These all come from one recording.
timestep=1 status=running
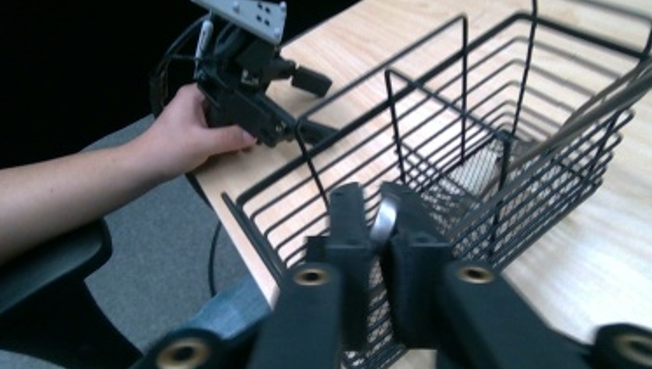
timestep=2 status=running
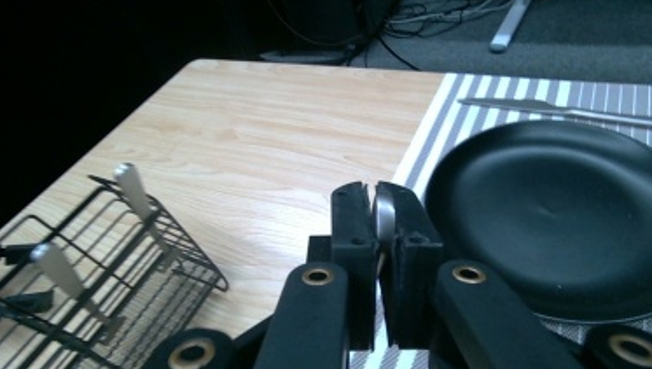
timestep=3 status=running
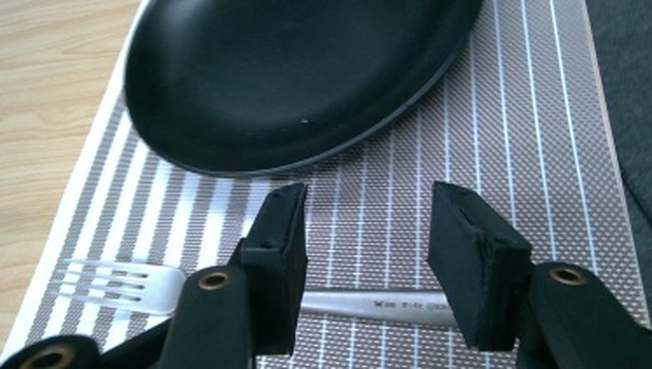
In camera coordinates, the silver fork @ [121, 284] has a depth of 205 mm.
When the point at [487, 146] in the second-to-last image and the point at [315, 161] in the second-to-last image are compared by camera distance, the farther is the point at [315, 161] in the second-to-last image.
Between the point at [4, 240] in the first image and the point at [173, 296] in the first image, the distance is 785 mm.
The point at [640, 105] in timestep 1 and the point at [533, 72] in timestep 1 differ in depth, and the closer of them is the point at [640, 105] in timestep 1.
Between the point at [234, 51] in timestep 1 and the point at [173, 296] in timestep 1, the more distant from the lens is the point at [173, 296] in timestep 1.
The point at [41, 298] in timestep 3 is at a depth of 222 mm.
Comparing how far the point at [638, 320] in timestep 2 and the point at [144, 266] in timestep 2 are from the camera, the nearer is the point at [638, 320] in timestep 2.
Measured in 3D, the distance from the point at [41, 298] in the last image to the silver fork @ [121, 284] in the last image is 58 mm.
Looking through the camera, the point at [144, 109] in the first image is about 1360 mm away.
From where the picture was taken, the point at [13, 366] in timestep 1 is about 1077 mm away.
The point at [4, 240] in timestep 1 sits 350 mm from the camera.
